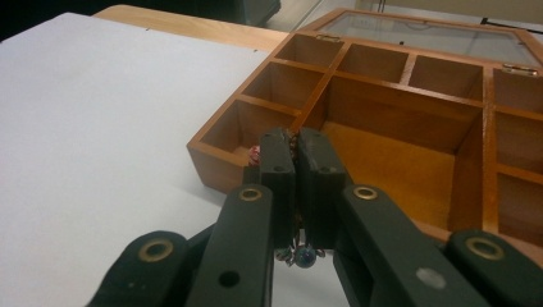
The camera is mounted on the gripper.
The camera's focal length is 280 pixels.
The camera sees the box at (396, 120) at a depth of 25cm.
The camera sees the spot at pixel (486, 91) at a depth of 22cm.
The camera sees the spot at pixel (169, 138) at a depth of 28cm.
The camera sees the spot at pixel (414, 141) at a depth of 26cm.
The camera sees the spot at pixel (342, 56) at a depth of 27cm.
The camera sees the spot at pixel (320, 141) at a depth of 10cm.
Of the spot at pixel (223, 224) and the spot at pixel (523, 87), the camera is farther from the spot at pixel (523, 87).
